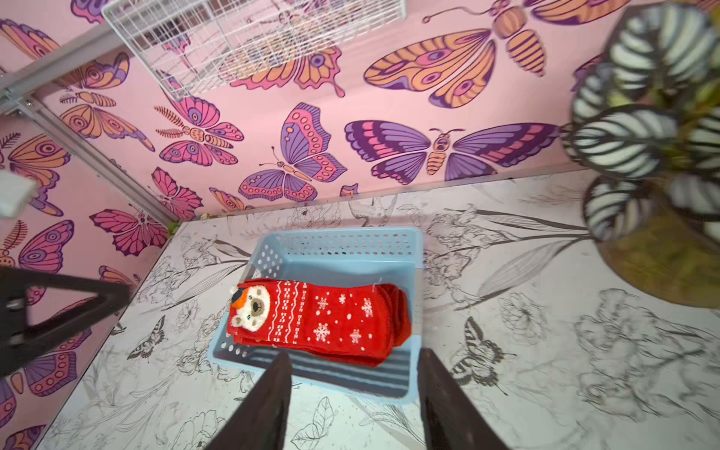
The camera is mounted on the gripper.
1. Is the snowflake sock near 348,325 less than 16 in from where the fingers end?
Yes
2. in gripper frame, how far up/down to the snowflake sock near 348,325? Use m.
0.193 m down
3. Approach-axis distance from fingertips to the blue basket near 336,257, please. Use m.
0.336 m
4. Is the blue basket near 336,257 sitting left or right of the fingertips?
Left
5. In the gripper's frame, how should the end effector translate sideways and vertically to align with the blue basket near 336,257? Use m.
0.036 m left and 0.182 m down
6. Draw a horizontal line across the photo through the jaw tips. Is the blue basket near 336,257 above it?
Yes
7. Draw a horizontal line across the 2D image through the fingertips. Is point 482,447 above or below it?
Below
